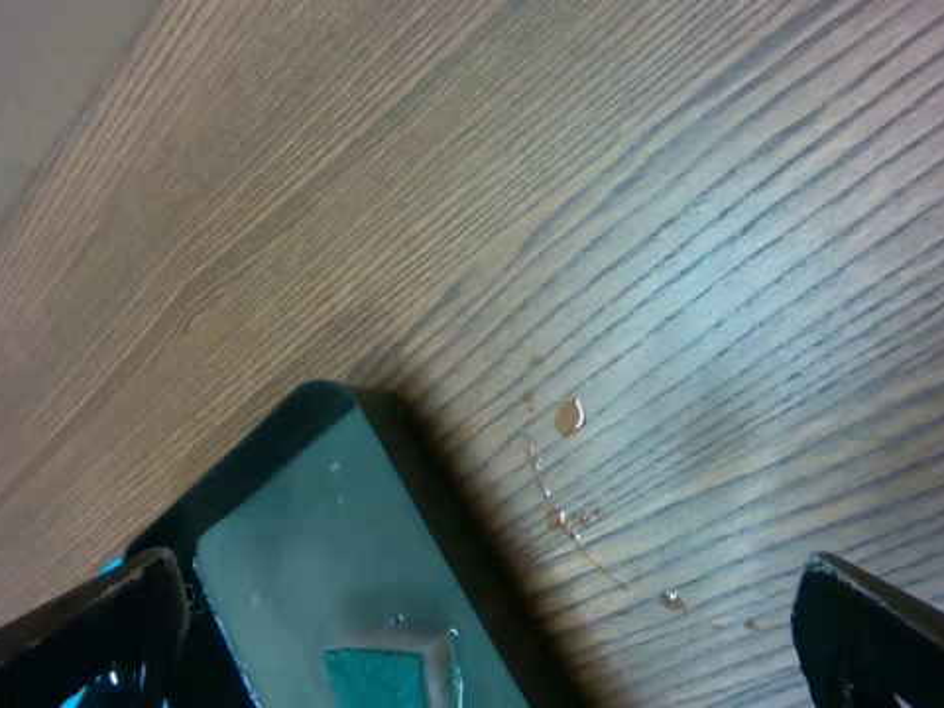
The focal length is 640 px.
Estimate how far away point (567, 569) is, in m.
0.259
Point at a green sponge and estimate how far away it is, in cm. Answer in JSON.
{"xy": [394, 669], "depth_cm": 26.1}
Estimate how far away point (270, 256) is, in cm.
33.0
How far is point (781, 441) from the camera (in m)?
0.222
